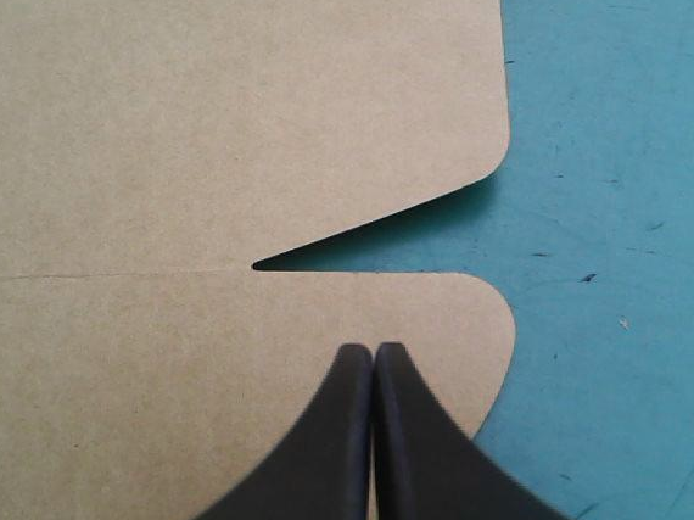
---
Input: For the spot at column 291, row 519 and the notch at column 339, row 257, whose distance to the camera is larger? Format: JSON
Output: {"result": "notch at column 339, row 257"}
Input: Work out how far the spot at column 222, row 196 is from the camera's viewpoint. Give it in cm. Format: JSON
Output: {"result_cm": 24.6}
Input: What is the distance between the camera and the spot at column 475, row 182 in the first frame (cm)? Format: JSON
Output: {"result_cm": 23.7}
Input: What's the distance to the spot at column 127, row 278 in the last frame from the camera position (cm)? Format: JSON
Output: {"result_cm": 23.8}
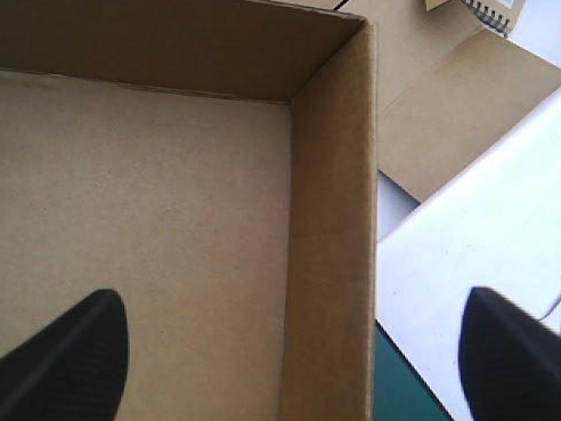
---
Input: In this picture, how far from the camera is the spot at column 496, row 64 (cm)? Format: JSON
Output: {"result_cm": 42.2}
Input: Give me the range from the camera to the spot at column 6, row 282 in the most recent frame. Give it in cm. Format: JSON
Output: {"result_cm": 27.6}
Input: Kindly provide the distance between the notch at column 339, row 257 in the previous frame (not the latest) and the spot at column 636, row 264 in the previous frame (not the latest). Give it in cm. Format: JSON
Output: {"result_cm": 10.9}
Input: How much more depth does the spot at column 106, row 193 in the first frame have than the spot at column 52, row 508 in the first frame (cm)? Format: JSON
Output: {"result_cm": 3.9}
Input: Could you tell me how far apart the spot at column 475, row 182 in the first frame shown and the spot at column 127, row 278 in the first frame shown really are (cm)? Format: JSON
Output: {"result_cm": 14.2}
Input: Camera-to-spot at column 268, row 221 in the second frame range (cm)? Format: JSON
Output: {"result_cm": 30.2}
